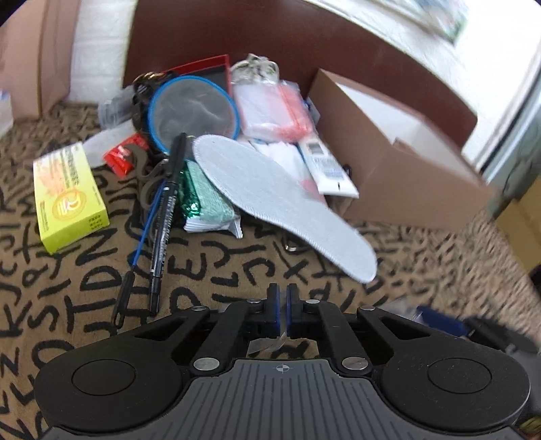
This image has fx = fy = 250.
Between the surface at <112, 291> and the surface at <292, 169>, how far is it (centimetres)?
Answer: 21.3 centimeters
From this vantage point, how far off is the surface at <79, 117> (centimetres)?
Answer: 26.6 centimeters
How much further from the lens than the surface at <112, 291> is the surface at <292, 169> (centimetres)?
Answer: 12.1 centimeters
